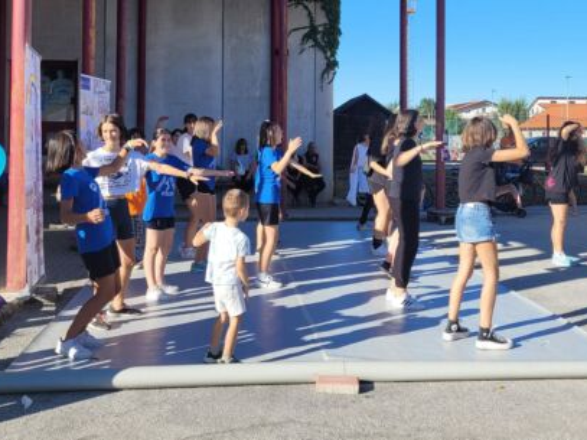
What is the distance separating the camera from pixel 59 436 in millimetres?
4007

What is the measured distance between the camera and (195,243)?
17.0 ft

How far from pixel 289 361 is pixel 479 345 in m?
1.38

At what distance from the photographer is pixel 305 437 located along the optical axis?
3996 mm

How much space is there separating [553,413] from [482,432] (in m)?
0.54

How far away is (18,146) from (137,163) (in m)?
1.24

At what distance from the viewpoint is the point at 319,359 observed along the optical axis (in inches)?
204

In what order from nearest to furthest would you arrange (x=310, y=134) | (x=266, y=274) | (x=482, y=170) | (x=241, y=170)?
(x=482, y=170) → (x=266, y=274) → (x=241, y=170) → (x=310, y=134)

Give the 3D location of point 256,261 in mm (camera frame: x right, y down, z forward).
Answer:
(-442, 493, 9427)

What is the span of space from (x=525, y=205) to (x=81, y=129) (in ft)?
40.5

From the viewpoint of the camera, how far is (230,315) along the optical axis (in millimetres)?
5016

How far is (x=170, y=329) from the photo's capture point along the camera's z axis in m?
6.07

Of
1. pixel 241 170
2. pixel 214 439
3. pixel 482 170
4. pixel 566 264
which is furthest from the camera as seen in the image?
pixel 241 170

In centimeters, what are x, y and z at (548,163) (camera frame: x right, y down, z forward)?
(329, -72, 1025)

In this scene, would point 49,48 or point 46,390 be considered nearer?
point 46,390

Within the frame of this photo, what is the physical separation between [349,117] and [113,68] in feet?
26.8

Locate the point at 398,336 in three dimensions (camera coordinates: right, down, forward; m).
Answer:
(0.78, 0.86, 5.89)

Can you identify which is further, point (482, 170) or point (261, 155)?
point (261, 155)

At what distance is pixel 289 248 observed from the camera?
10798 millimetres

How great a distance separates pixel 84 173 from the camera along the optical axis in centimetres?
521

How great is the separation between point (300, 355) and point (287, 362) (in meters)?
0.27

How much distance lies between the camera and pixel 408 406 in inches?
177

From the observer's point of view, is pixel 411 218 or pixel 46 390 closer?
pixel 46 390
